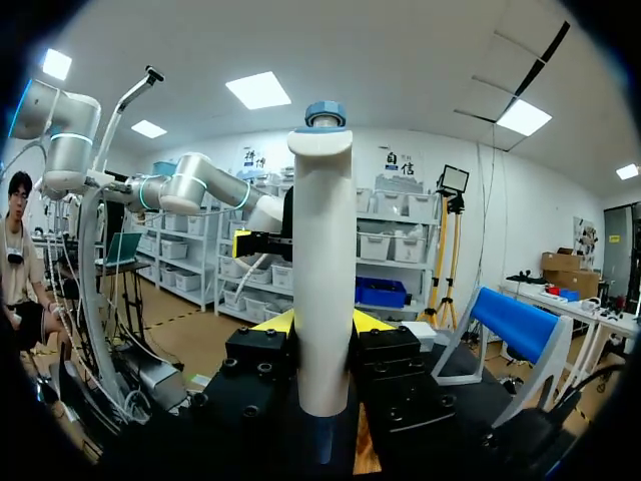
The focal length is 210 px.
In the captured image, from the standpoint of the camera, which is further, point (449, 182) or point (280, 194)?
point (280, 194)

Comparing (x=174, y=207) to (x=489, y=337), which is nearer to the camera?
(x=174, y=207)

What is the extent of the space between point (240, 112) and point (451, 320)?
3795 millimetres

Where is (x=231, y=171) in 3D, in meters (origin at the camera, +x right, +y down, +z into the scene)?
(-1.410, -0.941, 2.901)

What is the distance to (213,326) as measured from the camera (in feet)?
6.41

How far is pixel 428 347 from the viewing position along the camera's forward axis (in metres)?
0.56

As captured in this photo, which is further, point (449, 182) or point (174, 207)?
point (449, 182)

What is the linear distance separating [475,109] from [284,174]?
226.3cm

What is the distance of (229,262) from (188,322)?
0.89 m

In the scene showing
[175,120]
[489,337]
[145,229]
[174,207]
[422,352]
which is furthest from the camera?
[145,229]

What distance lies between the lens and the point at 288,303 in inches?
89.17

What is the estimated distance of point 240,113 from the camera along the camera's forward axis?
2362 mm

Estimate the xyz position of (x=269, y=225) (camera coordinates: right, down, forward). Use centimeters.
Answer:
(-11.6, -1.7, 44.0)

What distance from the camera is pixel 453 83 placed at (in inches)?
52.07

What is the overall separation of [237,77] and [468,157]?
9.678ft

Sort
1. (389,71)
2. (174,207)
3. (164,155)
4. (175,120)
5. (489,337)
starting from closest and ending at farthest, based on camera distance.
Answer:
(174,207), (389,71), (489,337), (175,120), (164,155)

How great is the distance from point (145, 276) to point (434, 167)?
15.907 ft

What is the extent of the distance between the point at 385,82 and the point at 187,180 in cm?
197.2

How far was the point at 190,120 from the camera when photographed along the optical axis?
7.843ft

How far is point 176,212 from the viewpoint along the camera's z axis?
20.65 inches

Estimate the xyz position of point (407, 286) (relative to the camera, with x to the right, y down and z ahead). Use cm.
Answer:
(97.3, 61.7, 231.0)

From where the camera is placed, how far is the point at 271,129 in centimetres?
281.7

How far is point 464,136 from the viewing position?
7.108 feet
